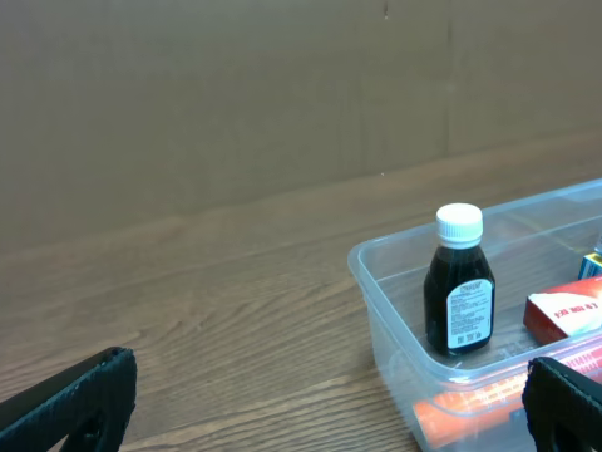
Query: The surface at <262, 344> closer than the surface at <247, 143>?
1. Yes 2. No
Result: 1. Yes
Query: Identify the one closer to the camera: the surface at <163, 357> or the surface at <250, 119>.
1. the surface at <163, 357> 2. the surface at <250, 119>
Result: 1. the surface at <163, 357>
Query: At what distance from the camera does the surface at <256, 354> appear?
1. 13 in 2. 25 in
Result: 1. 13 in
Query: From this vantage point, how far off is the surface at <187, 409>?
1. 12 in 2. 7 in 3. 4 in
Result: 1. 12 in
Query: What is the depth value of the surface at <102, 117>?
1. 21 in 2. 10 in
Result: 1. 21 in
